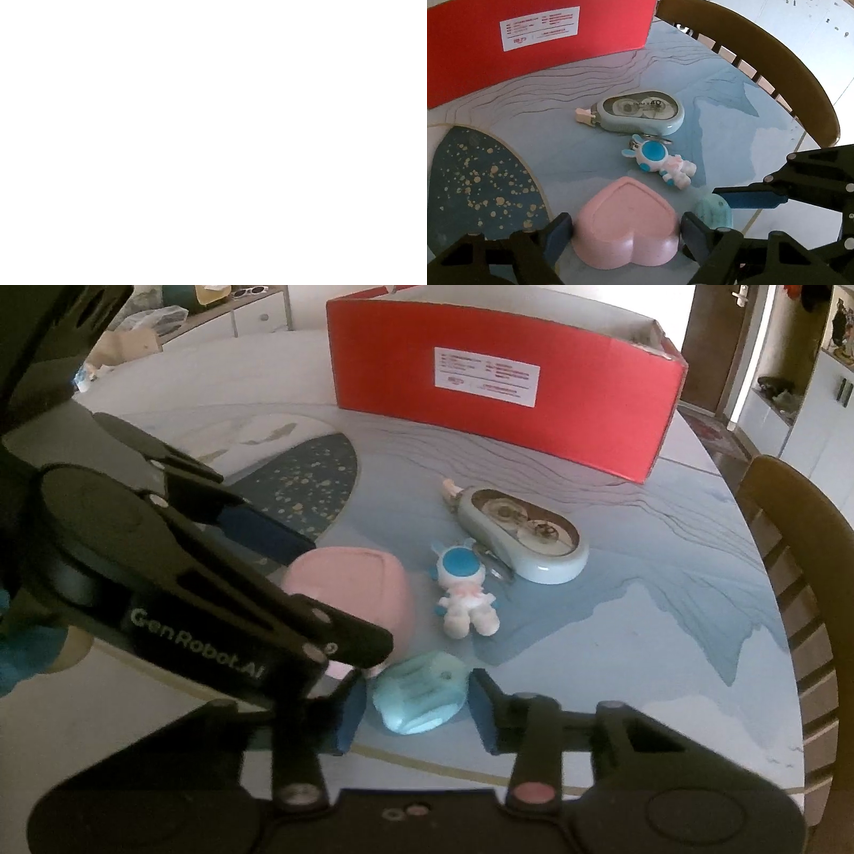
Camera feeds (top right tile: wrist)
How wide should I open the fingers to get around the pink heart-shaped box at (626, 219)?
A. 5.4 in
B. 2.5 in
B.
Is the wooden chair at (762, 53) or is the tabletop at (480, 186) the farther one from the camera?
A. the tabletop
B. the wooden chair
B.
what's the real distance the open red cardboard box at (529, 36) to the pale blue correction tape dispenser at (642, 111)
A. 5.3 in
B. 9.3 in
A.
